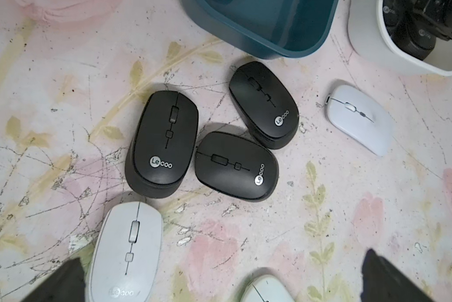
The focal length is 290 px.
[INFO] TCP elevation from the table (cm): 21
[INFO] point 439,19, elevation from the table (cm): 10
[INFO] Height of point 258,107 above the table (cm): 3
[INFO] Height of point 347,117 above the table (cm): 2
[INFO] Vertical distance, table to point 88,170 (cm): 0
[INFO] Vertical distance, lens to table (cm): 31
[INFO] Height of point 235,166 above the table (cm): 3
